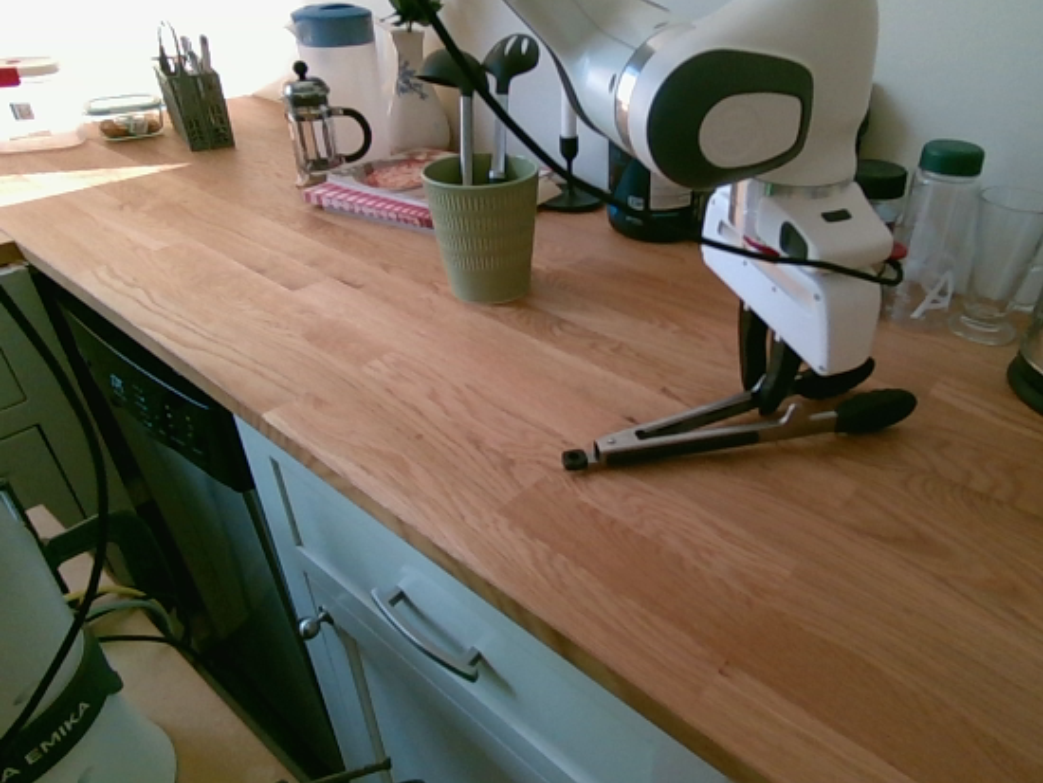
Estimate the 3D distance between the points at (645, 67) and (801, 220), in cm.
14.5
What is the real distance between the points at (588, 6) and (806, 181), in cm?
18.7
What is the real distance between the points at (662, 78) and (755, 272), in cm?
20.2
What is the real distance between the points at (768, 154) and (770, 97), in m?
0.035
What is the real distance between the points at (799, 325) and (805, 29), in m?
0.199
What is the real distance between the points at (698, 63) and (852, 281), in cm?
17.8
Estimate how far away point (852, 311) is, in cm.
50.4
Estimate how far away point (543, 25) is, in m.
0.497
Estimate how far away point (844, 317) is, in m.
0.504
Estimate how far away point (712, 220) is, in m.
0.645
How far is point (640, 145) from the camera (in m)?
0.462
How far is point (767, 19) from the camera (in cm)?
44.5
